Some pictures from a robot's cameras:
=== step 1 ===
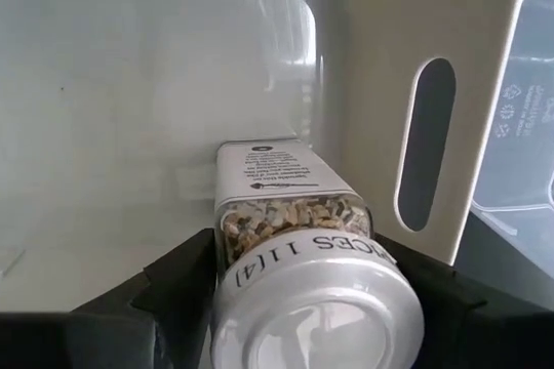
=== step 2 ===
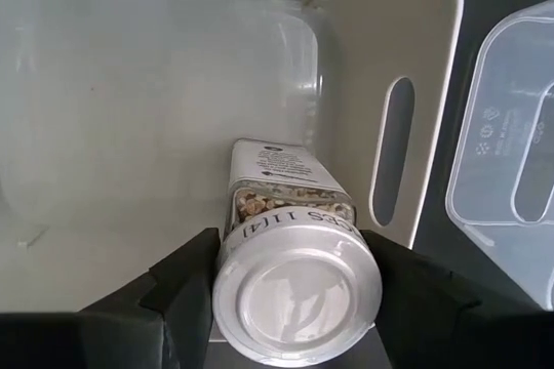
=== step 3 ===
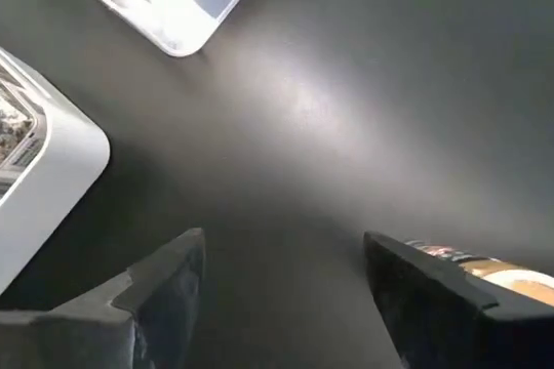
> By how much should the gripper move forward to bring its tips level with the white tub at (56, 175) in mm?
104
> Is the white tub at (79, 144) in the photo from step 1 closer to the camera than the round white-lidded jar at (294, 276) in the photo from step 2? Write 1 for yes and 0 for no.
0
